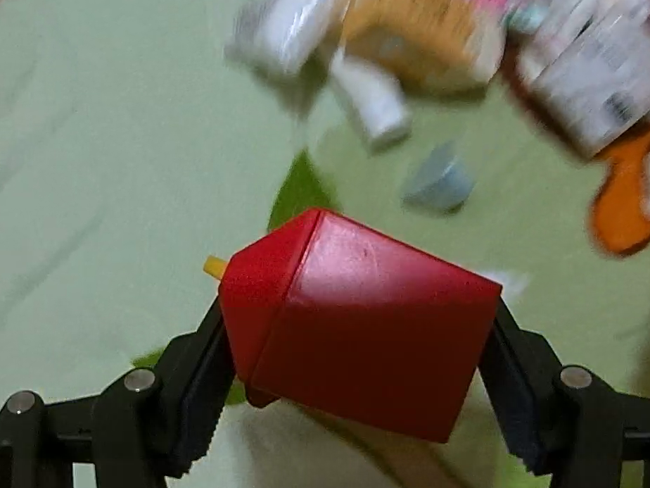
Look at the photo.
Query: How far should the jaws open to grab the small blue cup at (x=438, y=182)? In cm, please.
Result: 3
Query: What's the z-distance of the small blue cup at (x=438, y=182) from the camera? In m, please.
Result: 0.23
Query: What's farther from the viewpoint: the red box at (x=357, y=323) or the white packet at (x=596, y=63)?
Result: white packet
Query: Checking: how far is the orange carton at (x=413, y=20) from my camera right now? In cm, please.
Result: 22
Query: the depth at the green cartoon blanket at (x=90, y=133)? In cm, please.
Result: 29
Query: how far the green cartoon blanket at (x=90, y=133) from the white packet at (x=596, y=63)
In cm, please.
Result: 36
